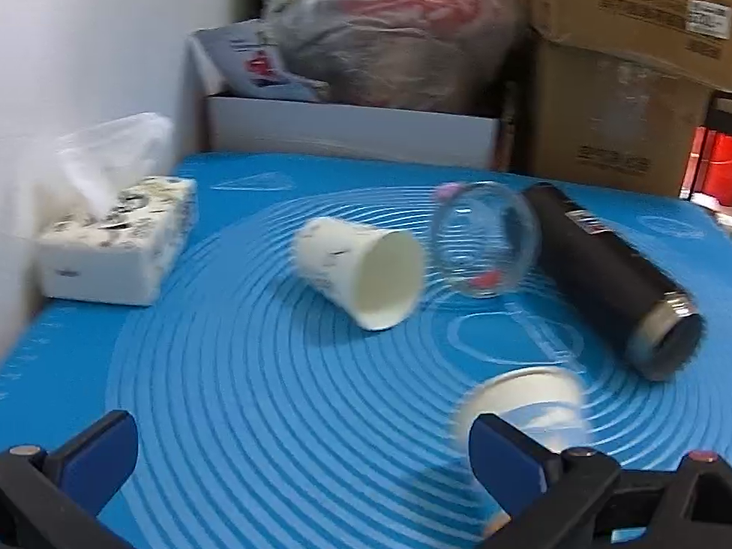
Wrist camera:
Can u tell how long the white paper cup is 3.8 in
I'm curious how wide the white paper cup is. 2.4 in
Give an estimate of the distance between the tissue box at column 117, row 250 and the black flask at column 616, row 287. 13.7 in
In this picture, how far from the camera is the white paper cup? 14.3 in
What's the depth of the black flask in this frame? 13.5 in
